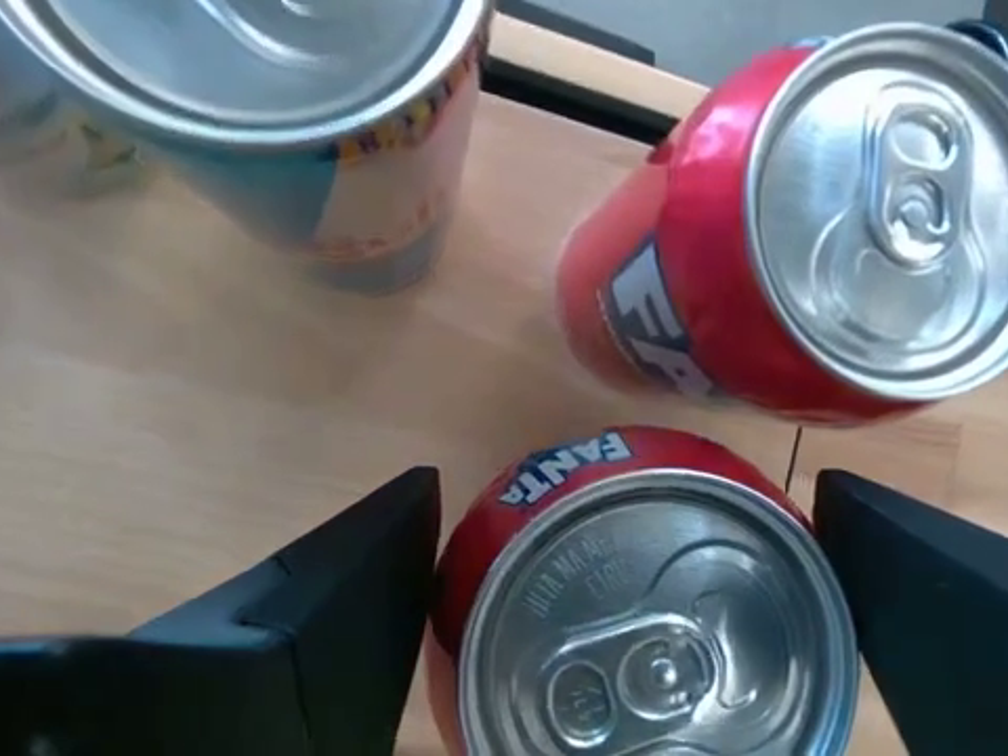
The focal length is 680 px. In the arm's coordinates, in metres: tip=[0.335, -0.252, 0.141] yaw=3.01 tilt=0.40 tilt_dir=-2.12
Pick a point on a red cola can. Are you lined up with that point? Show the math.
Red cola can: pixel (643, 620)
Going straight down, the gripper lands at: (646, 496)
Offset right in the image ≈ -0.005 m
Offset up in the image ≈ -0.013 m
Image right, in the arm's axes = (cos(yaw), sin(yaw)) = (cos(3.01), sin(3.01)) = (-0.991, 0.131)
Image up, in the arm's axes = (-sin(yaw), cos(yaw)) = (-0.131, -0.991)
Move = offset right × image right + offset up × image up = -0.005 × (-0.991, 0.131) + (-0.013) × (-0.131, -0.991) = (0.007, 0.012) m
New position = tip + move = (0.335, -0.252) + (0.007, 0.012) = (0.342, -0.240) m
Distance to move = √(0.007² + 0.012²) = 0.014 m
Lined up (within 0.02 m)? 0.014 < 0.02, so yes
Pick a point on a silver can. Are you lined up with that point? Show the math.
Silver can: pixel (299, 97)
Going straight down, the gripper lands at: (646, 496)
Offset right in the image ≈ -0.047 m
Offset up in the image ≈ 0.048 m
Image right, in the arm's axes = (cos(yaw), sin(yaw)) = (cos(3.01), sin(3.01)) = (-0.991, 0.131)
Image up, in the arm's axes = (-sin(yaw), cos(yaw)) = (-0.131, -0.991)
Move = offset right × image right + offset up × image up = -0.047 × (-0.991, 0.131) + 0.048 × (-0.131, -0.991) = (0.040, -0.054) m
New position = tip + move = (0.335, -0.252) + (0.040, -0.054) = (0.375, -0.306) m
Distance to move = √(0.040² + (-0.054)²) = 0.067 m
Lined up (within 0.02 m)? 0.067 ≥ 0.02, so no
